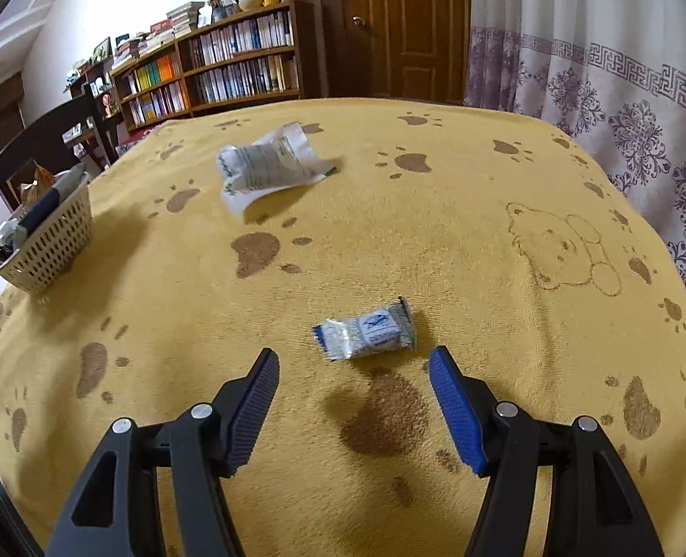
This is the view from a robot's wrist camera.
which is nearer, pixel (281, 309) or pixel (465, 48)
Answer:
pixel (281, 309)
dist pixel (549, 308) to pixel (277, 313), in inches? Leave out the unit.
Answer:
6.7
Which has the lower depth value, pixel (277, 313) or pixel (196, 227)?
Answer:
pixel (277, 313)
